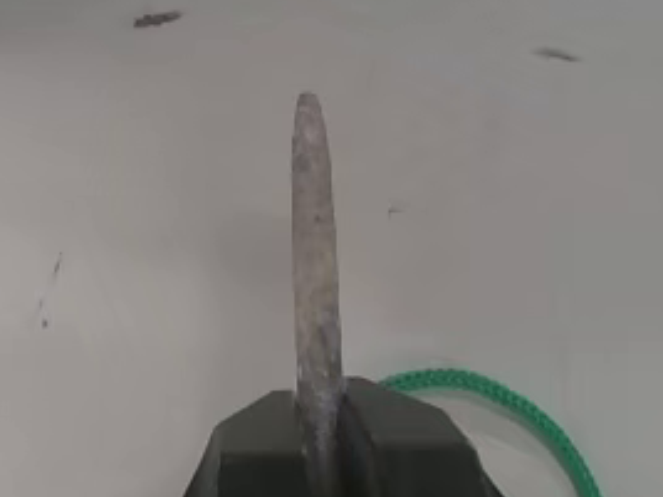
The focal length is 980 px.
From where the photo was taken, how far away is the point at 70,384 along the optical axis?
0.427 feet

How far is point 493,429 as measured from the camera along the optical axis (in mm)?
135

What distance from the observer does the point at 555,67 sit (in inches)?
6.80

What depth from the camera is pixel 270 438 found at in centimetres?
7.9

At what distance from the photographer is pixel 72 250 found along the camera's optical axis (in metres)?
0.141

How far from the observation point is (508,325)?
0.143 m

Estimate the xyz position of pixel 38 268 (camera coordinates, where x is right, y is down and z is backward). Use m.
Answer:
(-0.043, 0.003, -0.139)

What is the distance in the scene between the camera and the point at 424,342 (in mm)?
140

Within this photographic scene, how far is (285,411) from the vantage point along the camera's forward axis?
8.6 centimetres

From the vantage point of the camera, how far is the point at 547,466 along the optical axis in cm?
13.3
